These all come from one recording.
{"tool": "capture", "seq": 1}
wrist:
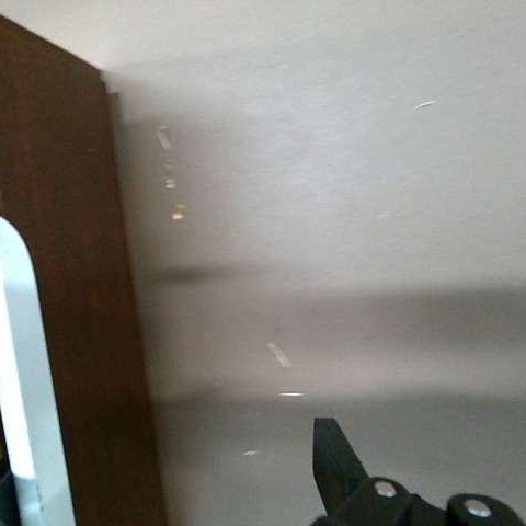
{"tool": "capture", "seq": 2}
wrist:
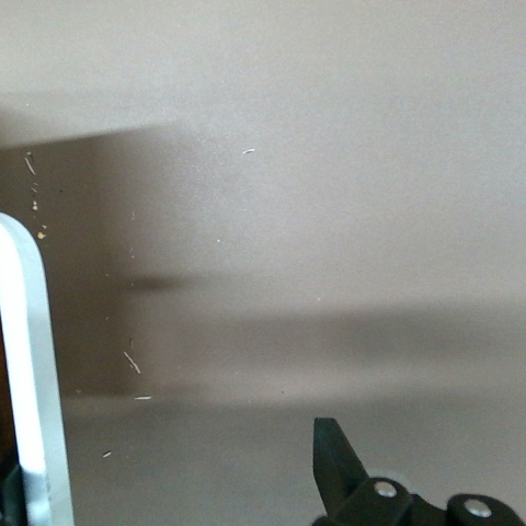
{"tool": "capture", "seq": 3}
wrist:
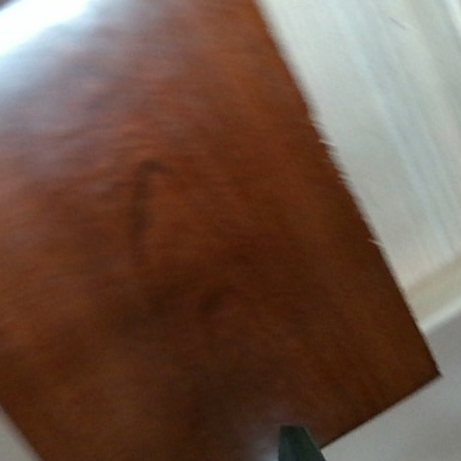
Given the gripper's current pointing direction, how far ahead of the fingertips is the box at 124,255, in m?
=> 0.160 m
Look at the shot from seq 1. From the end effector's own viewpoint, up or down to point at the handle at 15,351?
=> up
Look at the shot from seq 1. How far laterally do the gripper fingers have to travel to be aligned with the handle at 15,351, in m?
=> 0.044 m to the left
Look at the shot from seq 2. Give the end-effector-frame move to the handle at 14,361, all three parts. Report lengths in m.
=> 0.044 m to the left, then 0.041 m up, then 0.047 m back
